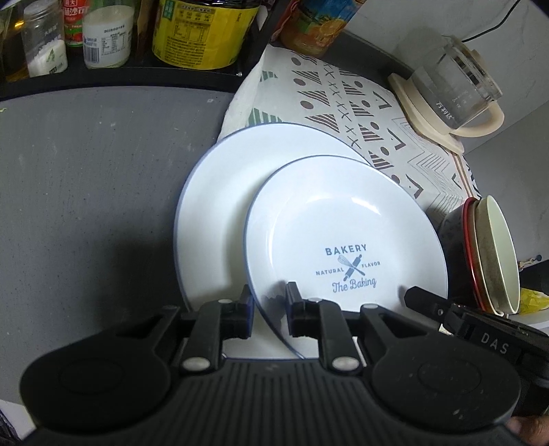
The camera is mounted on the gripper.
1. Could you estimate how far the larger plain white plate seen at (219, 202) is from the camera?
about 16.6 cm
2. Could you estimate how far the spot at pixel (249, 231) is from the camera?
about 15.8 cm
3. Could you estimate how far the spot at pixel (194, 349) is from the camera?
about 6.6 cm
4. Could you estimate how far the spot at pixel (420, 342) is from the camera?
about 6.3 cm
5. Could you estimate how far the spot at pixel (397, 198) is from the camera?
about 20.9 cm
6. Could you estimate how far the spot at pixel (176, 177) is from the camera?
about 19.8 cm
